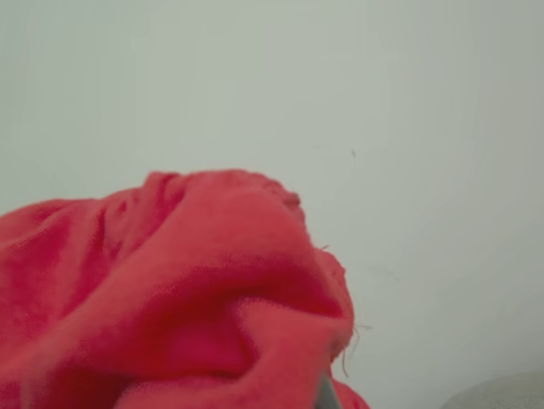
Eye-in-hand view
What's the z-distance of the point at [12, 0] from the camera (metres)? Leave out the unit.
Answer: 0.567
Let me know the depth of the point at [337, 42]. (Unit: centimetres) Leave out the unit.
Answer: 53.7
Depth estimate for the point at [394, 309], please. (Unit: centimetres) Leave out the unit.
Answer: 57.4
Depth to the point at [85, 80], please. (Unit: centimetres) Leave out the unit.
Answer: 57.3
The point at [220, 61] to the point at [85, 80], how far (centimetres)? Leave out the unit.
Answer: 17.5
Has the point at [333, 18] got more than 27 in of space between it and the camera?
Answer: no
